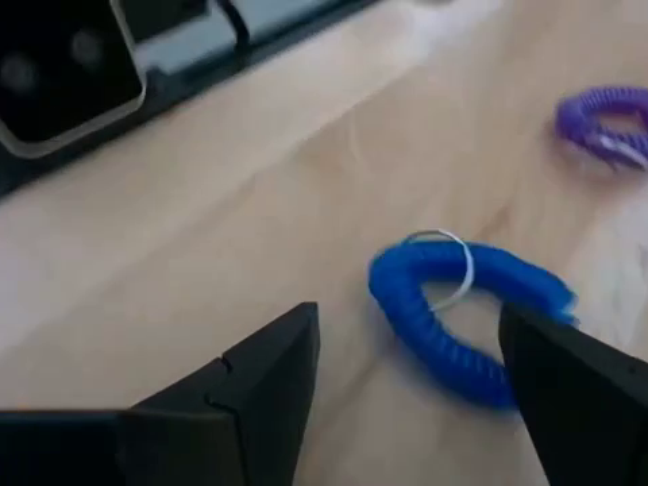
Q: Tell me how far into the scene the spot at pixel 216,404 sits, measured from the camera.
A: 6.1 cm
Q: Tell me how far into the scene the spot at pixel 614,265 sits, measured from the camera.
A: 10.9 cm
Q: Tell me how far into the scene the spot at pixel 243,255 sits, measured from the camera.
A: 10.8 cm
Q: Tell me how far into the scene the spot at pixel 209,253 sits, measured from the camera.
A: 10.8 cm
